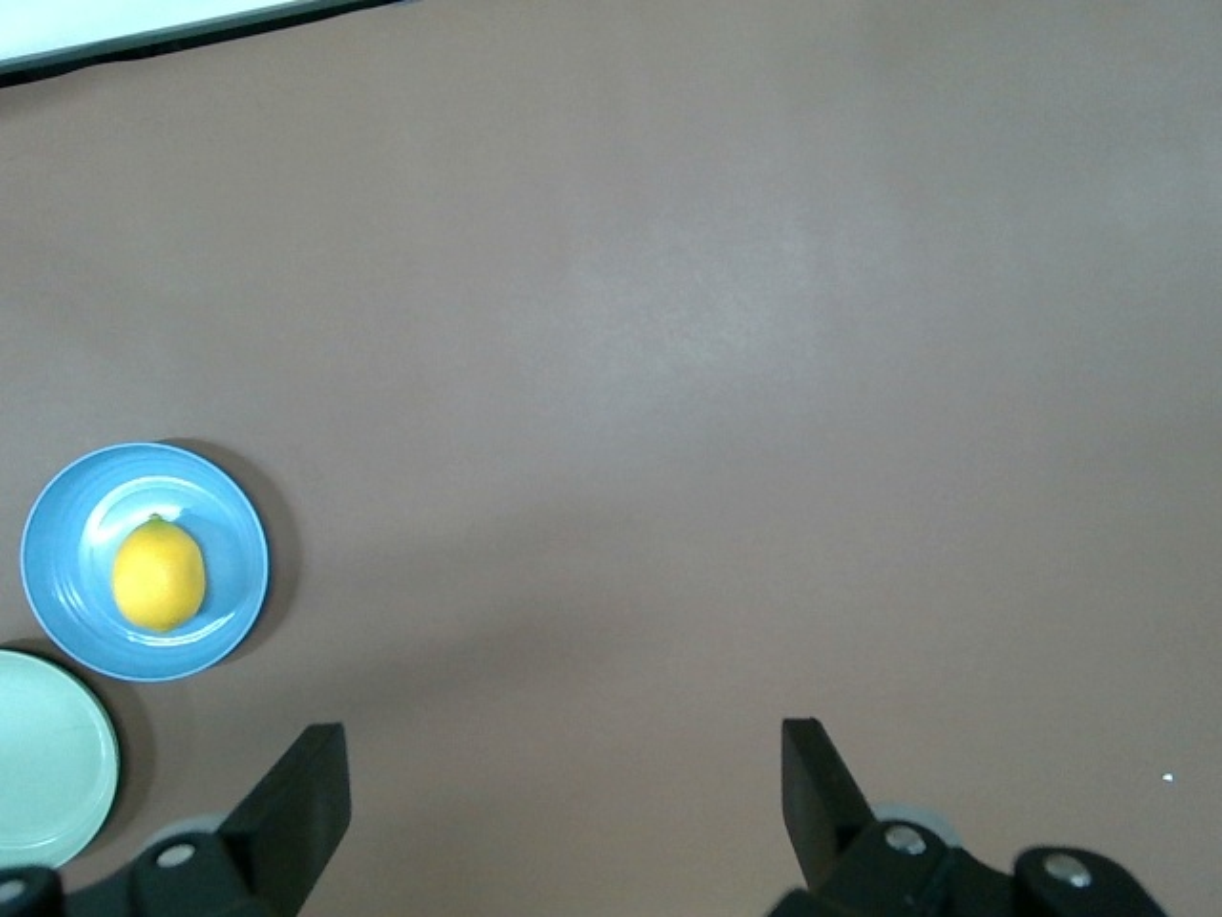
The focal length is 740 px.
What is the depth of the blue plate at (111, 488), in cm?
59.3
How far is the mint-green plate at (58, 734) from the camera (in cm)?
61.7
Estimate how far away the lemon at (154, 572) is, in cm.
55.5
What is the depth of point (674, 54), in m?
0.61
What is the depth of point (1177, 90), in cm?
62.0
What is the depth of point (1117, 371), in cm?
63.4
